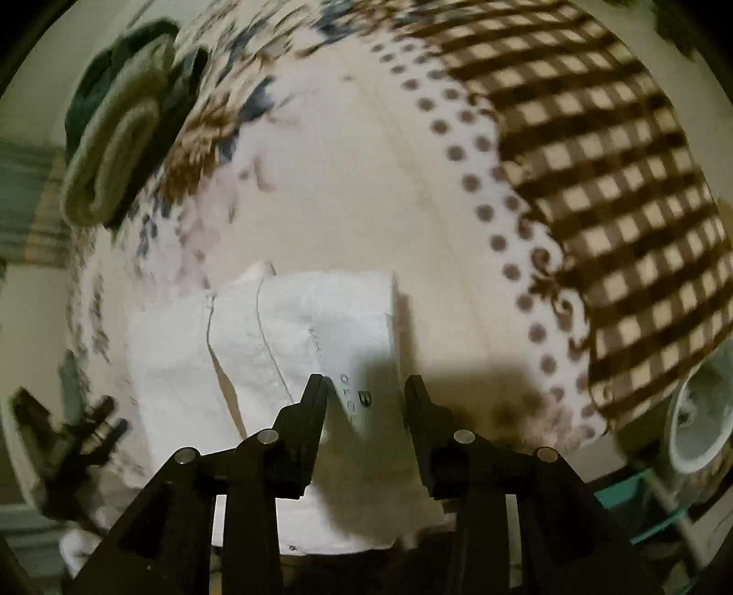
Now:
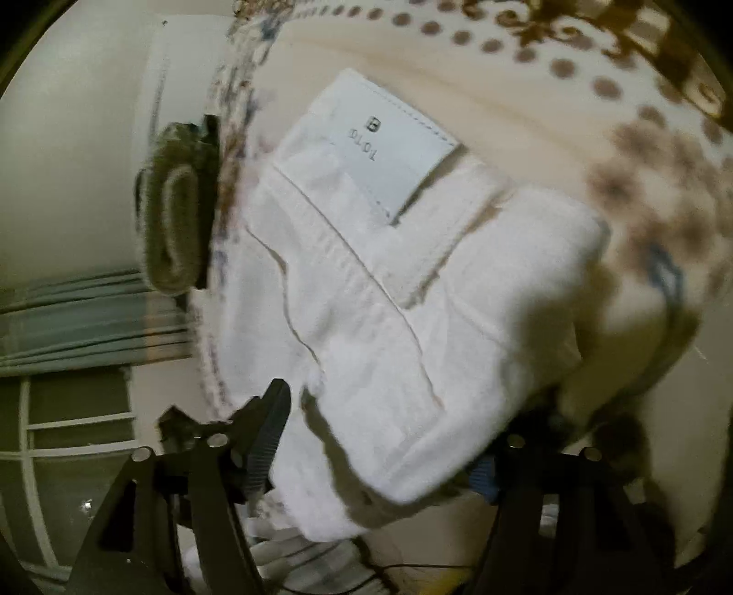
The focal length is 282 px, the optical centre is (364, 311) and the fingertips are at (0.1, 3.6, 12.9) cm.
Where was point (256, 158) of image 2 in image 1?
[243, 181]
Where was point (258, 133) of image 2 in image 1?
[257, 149]
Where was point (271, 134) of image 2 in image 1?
[273, 171]
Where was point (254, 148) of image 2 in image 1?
[246, 164]
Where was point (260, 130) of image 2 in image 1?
[261, 148]
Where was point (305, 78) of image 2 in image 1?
[340, 151]
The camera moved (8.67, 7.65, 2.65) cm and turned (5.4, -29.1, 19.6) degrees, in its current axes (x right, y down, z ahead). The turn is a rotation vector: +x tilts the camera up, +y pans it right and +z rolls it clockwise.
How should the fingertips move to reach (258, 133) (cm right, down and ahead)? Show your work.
In image 1: (257, 149)
Lens distortion: significant, but it mostly cancels in the depth
With the camera's turn undone = (257, 149) rotated by (-5.4, 29.1, -19.6) degrees = (367, 211)
Parallax in x = 367 - 258 = 109 px
Pixels from centre = 367 - 364 = 3 px
Depth = (focal length * move right - pixels from centre * move ahead) / parallax = (282 * 8.67 - 3 * 2.65) / 109 = (2444.94 - 7.95) / 109 = 2436.99 / 109 = 22.4 cm
Right of the camera ~ -10.5 cm
Down from the camera ~ -17.7 cm
Offset = (right, down, depth) - fingertips = (-10.5, -17.7, 22.4) - (0.1, 3.6, 12.9) = (-10.6, -21.3, 9.5) cm
Between the fingers? no
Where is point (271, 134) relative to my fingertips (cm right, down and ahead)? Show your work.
In image 1: (273, 171)
Lens distortion: significant, but it mostly cancels in the depth
With the camera's turn undone = (273, 171) rotated by (-5.4, 29.1, -19.6) degrees = (384, 221)
Parallax in x = 384 - 271 = 113 px
Pixels from centre = 384 - 364 = 20 px
Depth = (focal length * move right - pixels from centre * move ahead) / parallax = (282 * 8.67 - 20 * 2.65) / 113 = (2444.94 - 53) / 113 = 2391.94 / 113 = 21.2 cm
Right of the camera ~ -8.6 cm
Down from the camera ~ -16.3 cm
Offset = (right, down, depth) - fingertips = (-8.6, -16.3, 21.2) - (0.1, 3.6, 12.9) = (-8.7, -19.9, 8.3) cm
Between the fingers? no
